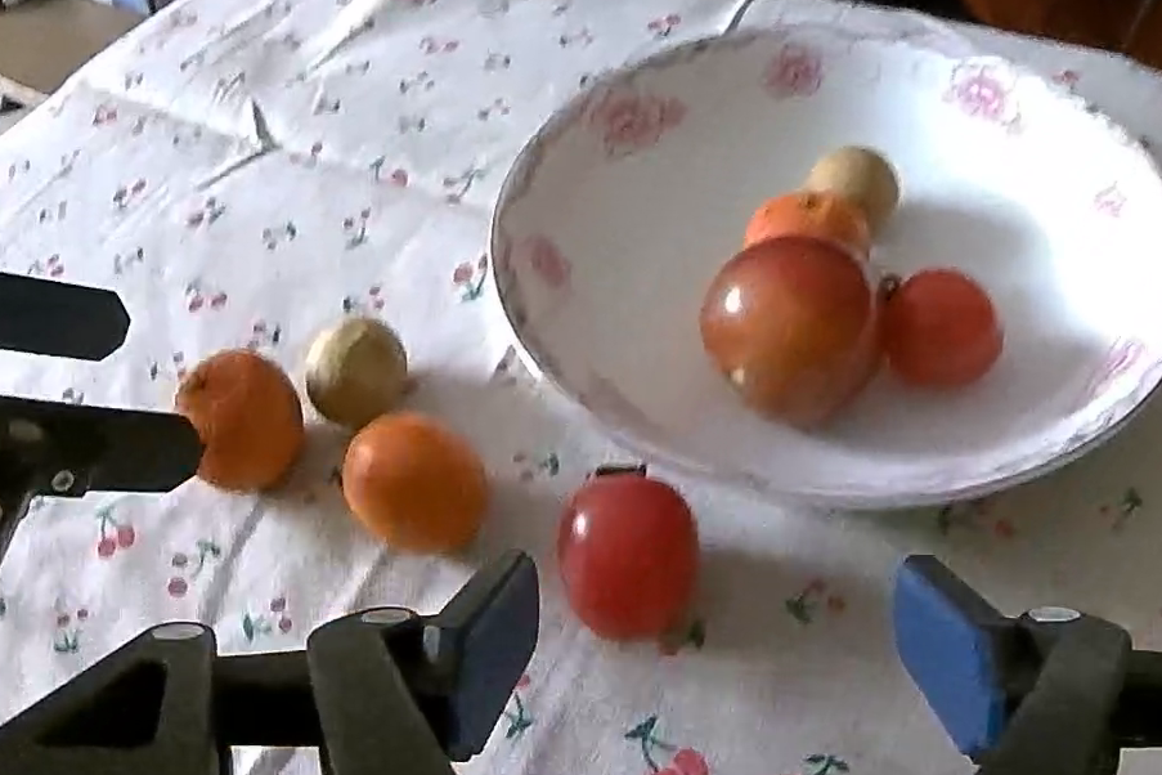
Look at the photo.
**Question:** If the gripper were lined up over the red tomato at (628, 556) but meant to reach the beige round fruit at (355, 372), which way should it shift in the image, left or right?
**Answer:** left

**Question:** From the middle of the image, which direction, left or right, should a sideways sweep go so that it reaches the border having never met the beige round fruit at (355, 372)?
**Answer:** right

